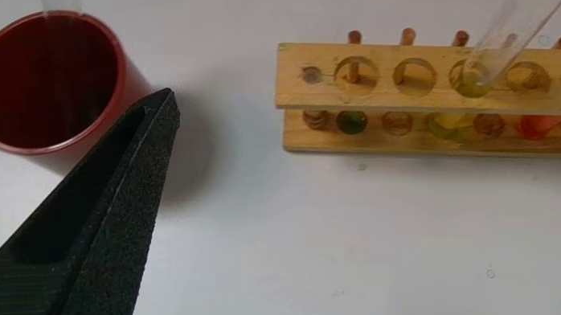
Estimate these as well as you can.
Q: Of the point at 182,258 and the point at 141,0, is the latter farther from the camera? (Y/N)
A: Y
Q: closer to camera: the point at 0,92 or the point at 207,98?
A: point at 0,92
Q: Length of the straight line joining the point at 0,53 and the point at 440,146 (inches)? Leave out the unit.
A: 10.3
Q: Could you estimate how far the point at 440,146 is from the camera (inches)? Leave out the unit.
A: 13.0
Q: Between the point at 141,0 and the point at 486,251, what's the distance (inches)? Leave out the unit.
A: 12.0
